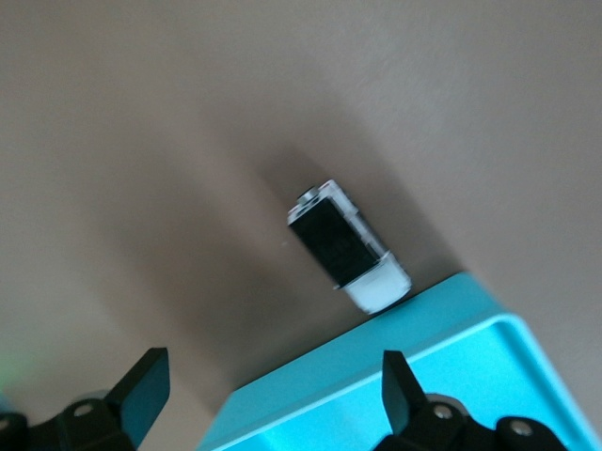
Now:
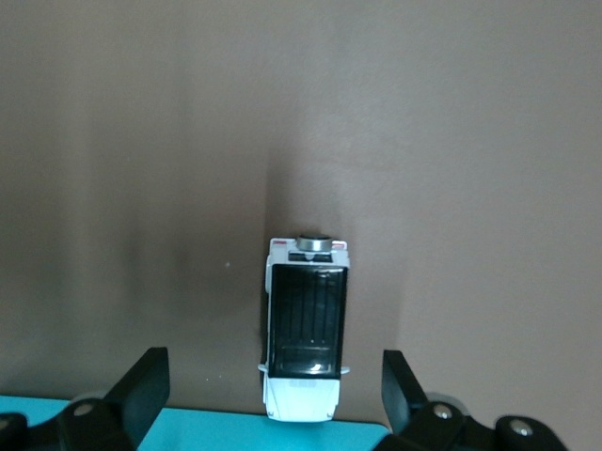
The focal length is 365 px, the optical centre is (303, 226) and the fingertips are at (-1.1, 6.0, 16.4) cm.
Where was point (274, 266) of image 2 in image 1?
[290, 227]
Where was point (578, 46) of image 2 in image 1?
out of view
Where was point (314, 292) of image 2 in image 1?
[322, 224]
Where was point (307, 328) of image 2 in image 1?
[337, 244]
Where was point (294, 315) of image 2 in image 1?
[323, 244]
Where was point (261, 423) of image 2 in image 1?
[374, 321]
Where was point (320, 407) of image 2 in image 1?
[393, 287]
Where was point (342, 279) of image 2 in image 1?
[331, 205]
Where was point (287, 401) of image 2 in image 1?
[371, 296]
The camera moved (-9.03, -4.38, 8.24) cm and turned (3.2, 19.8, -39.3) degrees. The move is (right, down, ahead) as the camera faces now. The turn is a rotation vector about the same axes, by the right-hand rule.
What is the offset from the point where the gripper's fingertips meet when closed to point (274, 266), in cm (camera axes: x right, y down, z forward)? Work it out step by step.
Match in image 1: (290, 227)
Lens distortion: small
With the camera's turn undone = (290, 227) rotated by (-3.2, -19.8, 39.3) degrees = (163, 194)
Shift in x = 163 - 274 = -111 px
Pixels from centre = 163 - 303 = -140 px
Depth = (focal length * move right - pixels from centre * move ahead) / shift = (365 * (-9.03) - (-140) * 8.24) / (-111) = (-3295.95 - (-1153.6)) / (-111) = -2142.35 / (-111) = 19.3 cm
Right of the camera = (x - centre x) * depth / focal length = (274 - 303) * 19.3 / 365 = -1.5 cm
Down from the camera = (y - centre y) * depth / focal length = (266 - 226) * 19.3 / 365 = 2.1 cm
Offset = (right, down, depth) - fingertips = (-1.5, 2.1, 19.3) - (-1.1, 6.0, 16.4) = (-0.4, -3.9, 2.9) cm
If I closed now, would that point be between the fingertips? no
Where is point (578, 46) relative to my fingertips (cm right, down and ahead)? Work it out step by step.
Match in image 1: out of view, so can't triangulate
Depth by eye ≈ 23.5 cm
Right of the camera ≈ 17.9 cm
Down from the camera ≈ -11.8 cm
Offset = (right, down, depth) - fingertips = (17.9, -11.8, 23.5) - (-1.1, 6.0, 16.4) = (19.0, -17.8, 7.1) cm
If I closed now, would that point be between the fingertips? no
